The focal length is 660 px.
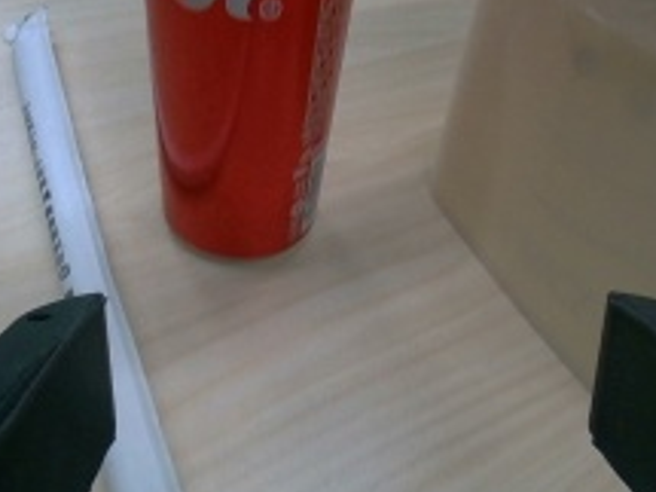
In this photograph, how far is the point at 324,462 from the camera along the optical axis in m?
0.190

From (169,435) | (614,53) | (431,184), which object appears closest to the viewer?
(614,53)

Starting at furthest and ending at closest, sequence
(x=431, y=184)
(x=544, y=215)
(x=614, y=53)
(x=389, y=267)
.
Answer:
1. (x=431, y=184)
2. (x=389, y=267)
3. (x=544, y=215)
4. (x=614, y=53)

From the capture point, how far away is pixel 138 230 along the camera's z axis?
0.239 m

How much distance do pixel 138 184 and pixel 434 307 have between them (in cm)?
12.1

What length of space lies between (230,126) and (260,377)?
3.03 inches

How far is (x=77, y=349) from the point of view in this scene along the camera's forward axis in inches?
3.29

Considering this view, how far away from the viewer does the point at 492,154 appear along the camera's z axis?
0.750 ft

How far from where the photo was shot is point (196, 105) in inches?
7.57

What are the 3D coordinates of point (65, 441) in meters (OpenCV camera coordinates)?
(-0.032, 0.024, 0.079)

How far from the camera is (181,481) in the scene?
0.592 feet

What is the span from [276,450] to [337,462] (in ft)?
0.060

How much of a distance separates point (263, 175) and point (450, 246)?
8.4cm

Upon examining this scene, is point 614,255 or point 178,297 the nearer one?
point 614,255

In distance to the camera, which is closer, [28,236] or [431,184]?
[28,236]

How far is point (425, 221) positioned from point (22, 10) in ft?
0.726

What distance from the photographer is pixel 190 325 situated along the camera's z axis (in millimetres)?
215

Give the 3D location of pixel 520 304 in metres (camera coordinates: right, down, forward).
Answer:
(0.068, 0.021, 0.236)

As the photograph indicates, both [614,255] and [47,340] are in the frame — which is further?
[614,255]

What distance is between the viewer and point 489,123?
0.225 meters

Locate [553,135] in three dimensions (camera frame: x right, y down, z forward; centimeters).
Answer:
(6.6, -3.2, 19.9)

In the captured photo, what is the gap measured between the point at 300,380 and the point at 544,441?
78 mm

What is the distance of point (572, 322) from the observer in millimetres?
216
